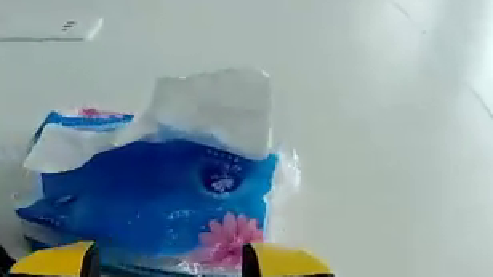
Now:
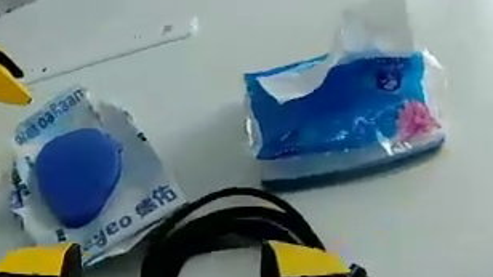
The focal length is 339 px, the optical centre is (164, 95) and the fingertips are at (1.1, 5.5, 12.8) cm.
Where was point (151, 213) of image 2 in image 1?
out of view
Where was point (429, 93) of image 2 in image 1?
[272, 212]
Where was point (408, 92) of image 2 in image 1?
[244, 201]
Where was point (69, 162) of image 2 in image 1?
out of view
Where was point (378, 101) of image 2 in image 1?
[195, 201]
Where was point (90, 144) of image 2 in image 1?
out of view
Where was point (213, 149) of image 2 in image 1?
[4, 180]
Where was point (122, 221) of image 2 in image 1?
out of view
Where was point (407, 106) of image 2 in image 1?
[228, 221]
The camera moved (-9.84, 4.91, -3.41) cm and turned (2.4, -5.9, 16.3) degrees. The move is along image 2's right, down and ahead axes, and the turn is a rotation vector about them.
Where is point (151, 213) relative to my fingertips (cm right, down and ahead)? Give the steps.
Same point in image 1: out of view, so can't triangulate
Estimated depth ≈ 20.7 cm
Right of the camera ≈ -0.9 cm
Down from the camera ≈ 7.6 cm
Offset = (right, down, depth) − fingertips = (-0.9, 7.6, 20.7) − (1.1, 5.5, 12.8) = (-2.0, 2.1, 7.9) cm
Would the fingertips close on that exact spot? no
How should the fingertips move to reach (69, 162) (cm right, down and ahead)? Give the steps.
Same point in image 1: out of view, so can't triangulate
Estimated depth ≈ 28.3 cm
Right of the camera ≈ -8.3 cm
Down from the camera ≈ 5.9 cm
Offset = (right, down, depth) − fingertips = (-8.3, 5.9, 28.3) − (1.1, 5.5, 12.8) = (-9.4, 0.4, 15.5) cm
Would the fingertips close on that exact spot? no
